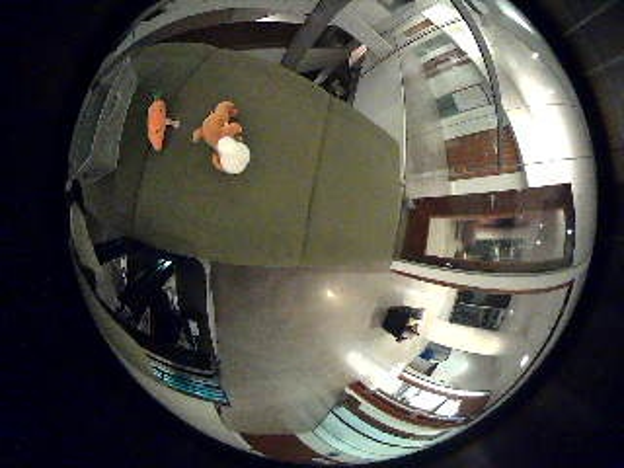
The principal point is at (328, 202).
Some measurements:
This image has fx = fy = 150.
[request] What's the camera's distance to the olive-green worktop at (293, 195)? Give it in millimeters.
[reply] It's about 471 mm away.
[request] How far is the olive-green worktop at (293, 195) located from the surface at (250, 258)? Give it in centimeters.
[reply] Around 23.8 cm, point to point.
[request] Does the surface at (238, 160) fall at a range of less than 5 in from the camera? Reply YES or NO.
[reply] NO.
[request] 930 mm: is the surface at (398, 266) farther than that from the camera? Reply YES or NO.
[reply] YES.
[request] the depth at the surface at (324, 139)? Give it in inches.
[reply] It's about 21.8 in away.
